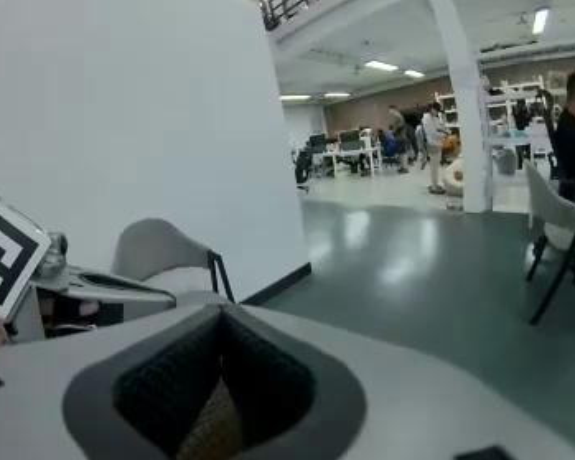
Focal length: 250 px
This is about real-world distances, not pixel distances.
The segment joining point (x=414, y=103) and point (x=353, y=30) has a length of 409 centimetres.
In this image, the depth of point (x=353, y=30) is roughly 297 centimetres.
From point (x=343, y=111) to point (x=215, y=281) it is 687 centimetres.
